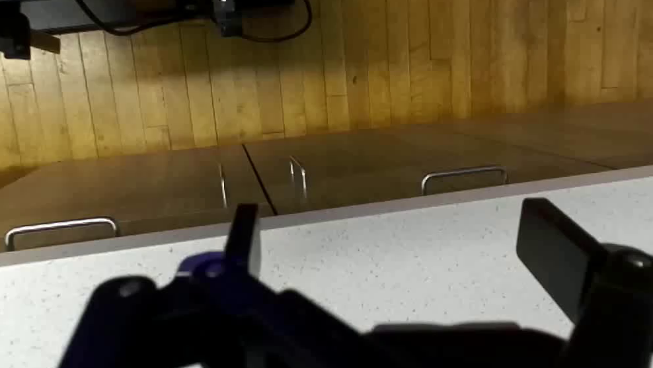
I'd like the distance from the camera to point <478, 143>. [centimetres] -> 82.4
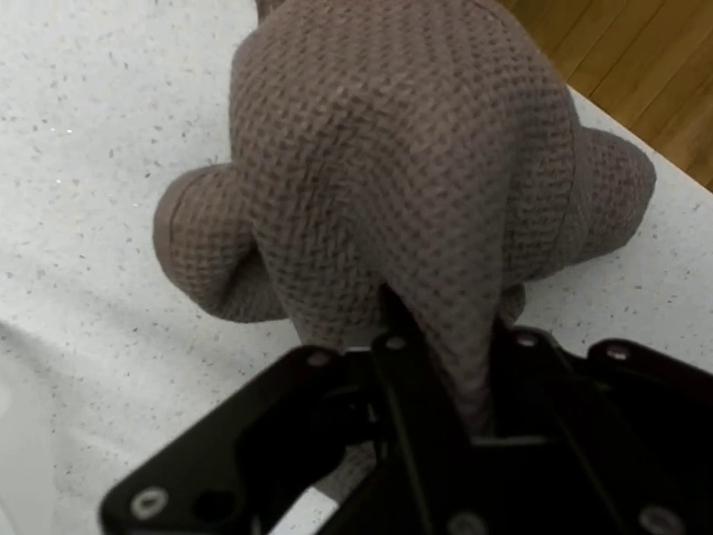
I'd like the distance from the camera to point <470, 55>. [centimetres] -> 13.1
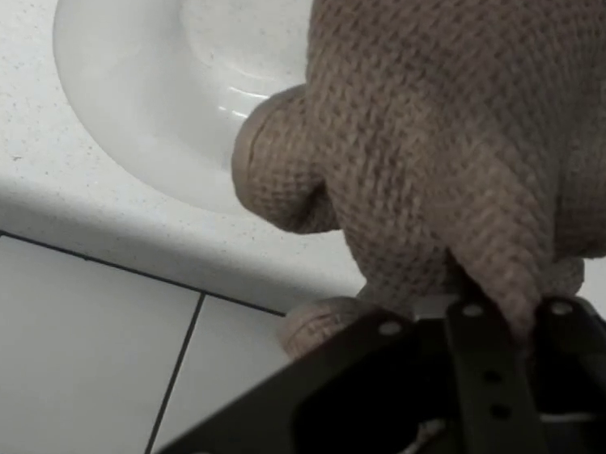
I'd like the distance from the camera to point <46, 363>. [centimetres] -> 54.7
